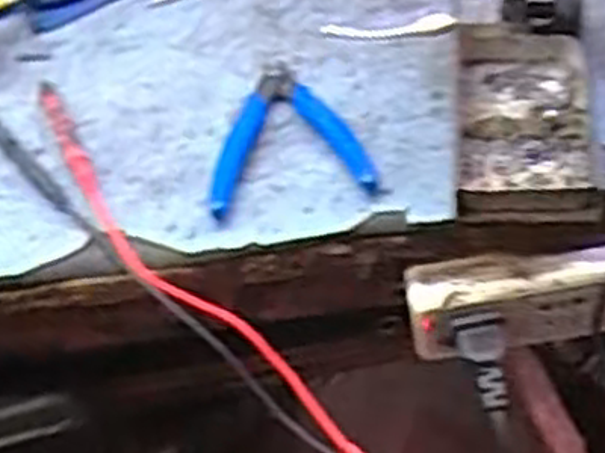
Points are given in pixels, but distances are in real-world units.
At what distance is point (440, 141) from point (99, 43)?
22.7 cm

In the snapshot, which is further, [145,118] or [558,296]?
[145,118]

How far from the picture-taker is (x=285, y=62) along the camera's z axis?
0.599 meters

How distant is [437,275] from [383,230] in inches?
1.58

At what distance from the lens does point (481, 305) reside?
20.74 inches

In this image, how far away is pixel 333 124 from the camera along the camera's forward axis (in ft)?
1.791

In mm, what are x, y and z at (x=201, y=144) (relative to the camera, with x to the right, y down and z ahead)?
(-51, -42, 564)

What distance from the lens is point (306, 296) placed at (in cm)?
55.9

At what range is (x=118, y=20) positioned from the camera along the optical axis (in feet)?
2.157

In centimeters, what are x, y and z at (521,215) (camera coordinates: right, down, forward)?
(10.1, -0.5, 49.7)

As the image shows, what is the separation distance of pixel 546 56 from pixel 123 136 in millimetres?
226

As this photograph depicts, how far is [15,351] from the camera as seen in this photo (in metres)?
0.567

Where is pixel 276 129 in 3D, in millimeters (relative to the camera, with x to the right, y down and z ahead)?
(-14, -51, 566)

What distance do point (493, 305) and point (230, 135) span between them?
0.525 feet

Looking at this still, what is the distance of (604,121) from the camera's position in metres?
0.523

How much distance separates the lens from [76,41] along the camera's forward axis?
655 mm

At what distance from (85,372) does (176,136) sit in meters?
0.134

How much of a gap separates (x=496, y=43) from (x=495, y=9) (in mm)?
23

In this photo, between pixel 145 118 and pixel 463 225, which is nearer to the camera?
pixel 463 225

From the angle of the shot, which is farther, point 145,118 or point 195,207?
point 145,118

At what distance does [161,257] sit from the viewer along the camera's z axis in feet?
1.700
